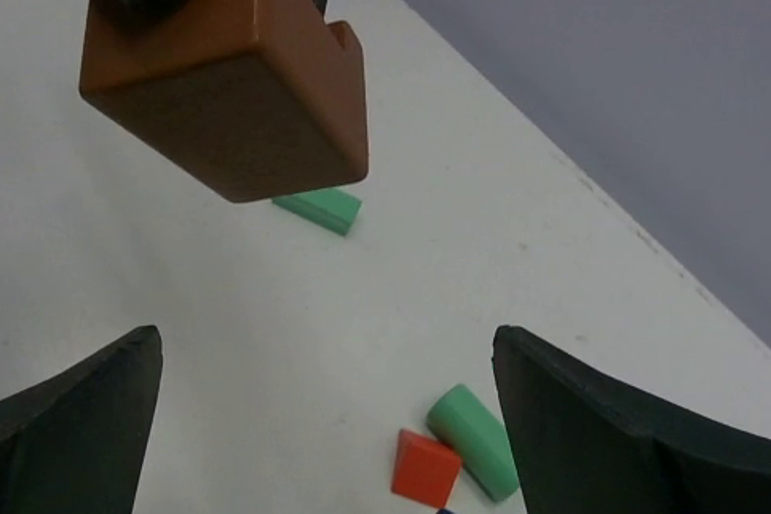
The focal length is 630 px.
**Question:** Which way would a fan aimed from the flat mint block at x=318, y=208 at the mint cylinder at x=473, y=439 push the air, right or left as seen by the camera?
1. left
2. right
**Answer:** 2. right

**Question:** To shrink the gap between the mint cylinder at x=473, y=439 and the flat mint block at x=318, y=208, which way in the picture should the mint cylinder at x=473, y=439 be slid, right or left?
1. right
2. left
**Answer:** 2. left

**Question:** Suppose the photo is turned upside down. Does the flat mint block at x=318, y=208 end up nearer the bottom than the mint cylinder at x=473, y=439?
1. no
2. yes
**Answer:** 2. yes

